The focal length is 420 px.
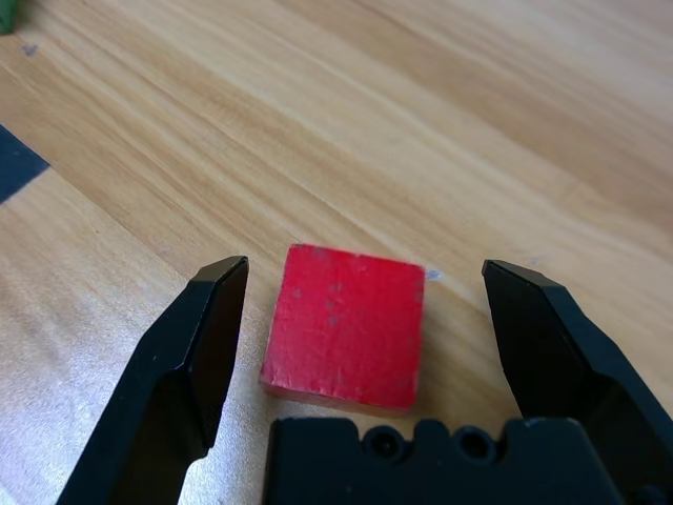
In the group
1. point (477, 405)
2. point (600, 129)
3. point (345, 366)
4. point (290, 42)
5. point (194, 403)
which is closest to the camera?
point (194, 403)

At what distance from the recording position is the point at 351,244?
6.33 inches

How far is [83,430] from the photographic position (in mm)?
130

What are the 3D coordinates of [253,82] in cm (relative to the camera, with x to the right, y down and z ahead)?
(-3.7, -8.2, 20.1)

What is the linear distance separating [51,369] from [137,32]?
6.89 inches

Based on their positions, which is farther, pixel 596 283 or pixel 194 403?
pixel 596 283

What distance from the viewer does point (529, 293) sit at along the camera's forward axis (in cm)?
10.2

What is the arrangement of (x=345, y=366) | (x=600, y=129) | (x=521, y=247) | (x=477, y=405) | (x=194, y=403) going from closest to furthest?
(x=194, y=403) → (x=345, y=366) → (x=477, y=405) → (x=521, y=247) → (x=600, y=129)

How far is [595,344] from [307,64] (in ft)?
0.59

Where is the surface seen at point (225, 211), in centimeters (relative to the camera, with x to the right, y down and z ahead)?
(-4.2, -1.6, 16.7)

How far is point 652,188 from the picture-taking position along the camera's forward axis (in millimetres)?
174

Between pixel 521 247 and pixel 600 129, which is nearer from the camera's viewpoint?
pixel 521 247

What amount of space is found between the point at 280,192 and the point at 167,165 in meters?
0.05

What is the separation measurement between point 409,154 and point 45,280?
153 mm

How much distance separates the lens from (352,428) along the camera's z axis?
0.06 metres

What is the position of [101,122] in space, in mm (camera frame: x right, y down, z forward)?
(-105, -59, 189)

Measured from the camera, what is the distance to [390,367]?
0.369ft

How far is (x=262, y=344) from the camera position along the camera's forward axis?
14.3cm

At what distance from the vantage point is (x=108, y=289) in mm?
152

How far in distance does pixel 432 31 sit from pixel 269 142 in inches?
4.40

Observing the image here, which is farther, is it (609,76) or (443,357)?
(609,76)

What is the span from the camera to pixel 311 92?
0.20m
